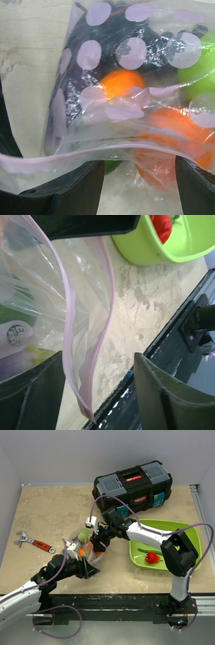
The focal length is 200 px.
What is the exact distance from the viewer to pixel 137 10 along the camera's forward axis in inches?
6.54

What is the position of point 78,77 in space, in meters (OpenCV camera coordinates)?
(-0.024, -0.026, 0.174)

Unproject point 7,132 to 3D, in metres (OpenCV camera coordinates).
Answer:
(-0.079, 0.020, 0.171)

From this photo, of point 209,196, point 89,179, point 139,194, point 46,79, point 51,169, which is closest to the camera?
point 209,196

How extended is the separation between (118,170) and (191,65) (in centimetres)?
14.6

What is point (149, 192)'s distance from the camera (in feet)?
0.696

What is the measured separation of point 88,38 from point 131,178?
0.156m

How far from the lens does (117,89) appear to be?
15.9 centimetres

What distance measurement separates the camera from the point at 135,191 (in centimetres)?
21.8

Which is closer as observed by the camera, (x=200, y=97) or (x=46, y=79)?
(x=200, y=97)

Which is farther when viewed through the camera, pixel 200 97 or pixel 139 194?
pixel 139 194

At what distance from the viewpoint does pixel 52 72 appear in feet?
0.912

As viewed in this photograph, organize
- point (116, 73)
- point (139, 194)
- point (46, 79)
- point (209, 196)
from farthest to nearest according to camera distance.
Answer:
1. point (46, 79)
2. point (139, 194)
3. point (116, 73)
4. point (209, 196)

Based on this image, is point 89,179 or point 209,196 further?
point 89,179

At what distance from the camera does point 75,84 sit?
0.575ft

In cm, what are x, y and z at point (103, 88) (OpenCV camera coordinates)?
(-0.2, -1.6, 16.3)

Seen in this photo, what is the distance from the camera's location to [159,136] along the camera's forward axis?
0.142 metres

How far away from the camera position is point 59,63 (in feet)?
0.676

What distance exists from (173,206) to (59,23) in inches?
10.86

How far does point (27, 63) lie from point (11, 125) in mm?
89

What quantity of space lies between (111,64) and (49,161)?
0.086 meters

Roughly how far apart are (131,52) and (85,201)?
0.113 m

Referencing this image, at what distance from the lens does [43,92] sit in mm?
278
